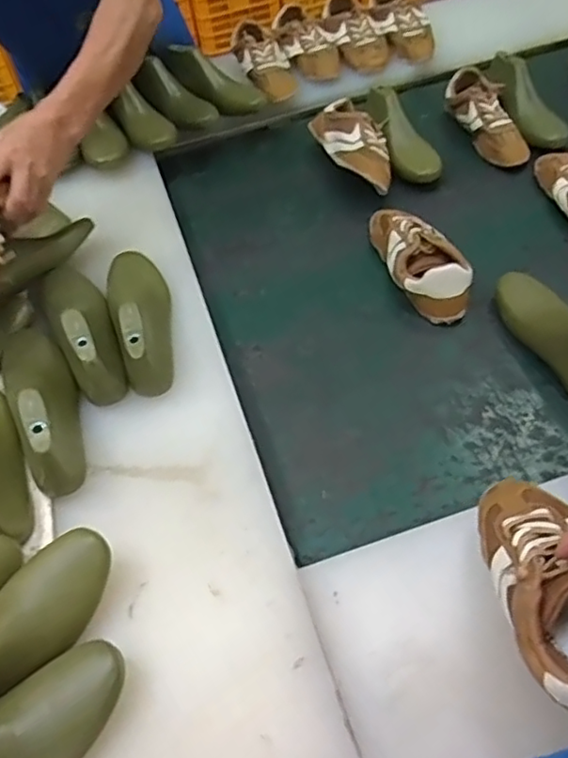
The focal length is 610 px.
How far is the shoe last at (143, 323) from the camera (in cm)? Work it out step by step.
Endpoints: (127, 251), (159, 396)
Physical size ≈ 18.8 cm
Size in pixels = sqrt((159 - 127)^2 + (396 - 251)^2) = 148 px
Distance from the camera = focal length * physical size / size in pixels = 610 * 18.8 / 148 = 77.5 cm
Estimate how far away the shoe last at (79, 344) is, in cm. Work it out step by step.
Endpoints: (60, 266), (111, 404)
Physical size ≈ 18.6 cm
Size in pixels = sqrt((111 - 60)^2 + (404 - 266)^2) = 147 px
Distance from the camera = focal length * physical size / size in pixels = 610 * 18.6 / 147 = 77.2 cm
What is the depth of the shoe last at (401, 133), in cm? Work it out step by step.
Endpoints: (370, 90), (434, 182)
Physical size ≈ 19.3 cm
Size in pixels = sqrt((434 - 370)^2 + (182 - 90)^2) = 112 px
Distance from the camera = focal length * physical size / size in pixels = 610 * 19.3 / 112 = 105.1 cm
